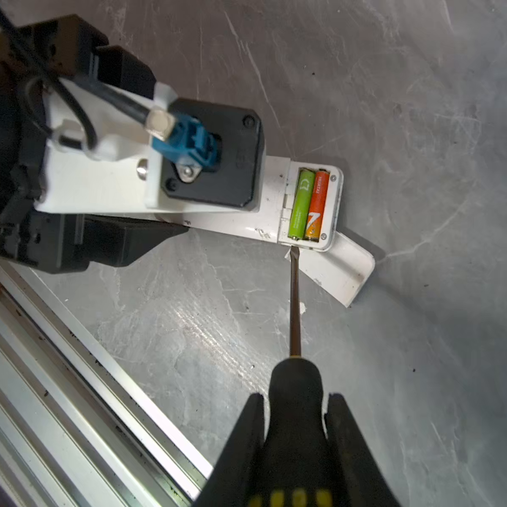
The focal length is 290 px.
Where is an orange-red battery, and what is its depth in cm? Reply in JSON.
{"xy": [323, 176], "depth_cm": 19.1}
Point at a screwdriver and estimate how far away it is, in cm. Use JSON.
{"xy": [295, 476], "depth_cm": 6.4}
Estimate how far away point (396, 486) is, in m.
0.179
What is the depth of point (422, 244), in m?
0.197
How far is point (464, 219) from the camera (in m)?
0.195
